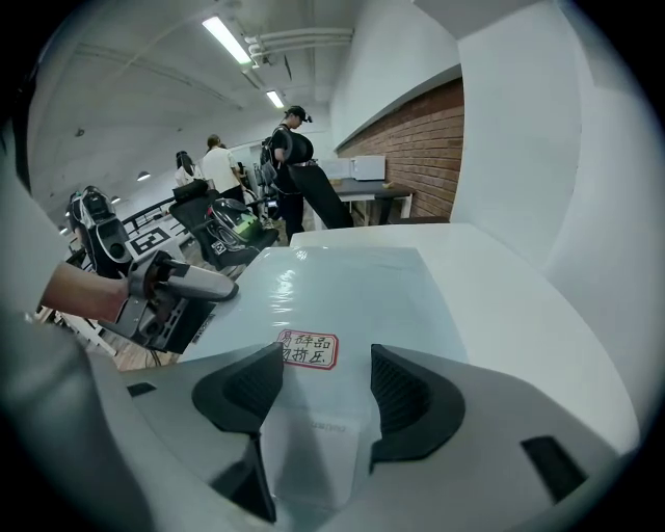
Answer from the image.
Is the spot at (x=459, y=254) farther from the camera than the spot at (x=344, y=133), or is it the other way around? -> spot at (x=344, y=133)
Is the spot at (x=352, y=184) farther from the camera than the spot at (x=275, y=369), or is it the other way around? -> spot at (x=352, y=184)
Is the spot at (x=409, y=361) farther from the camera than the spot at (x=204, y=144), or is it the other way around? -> spot at (x=204, y=144)
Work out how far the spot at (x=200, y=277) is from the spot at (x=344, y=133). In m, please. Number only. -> 3.558
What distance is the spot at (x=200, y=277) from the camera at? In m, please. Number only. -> 0.141
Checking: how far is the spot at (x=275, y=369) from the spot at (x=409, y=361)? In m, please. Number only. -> 0.078
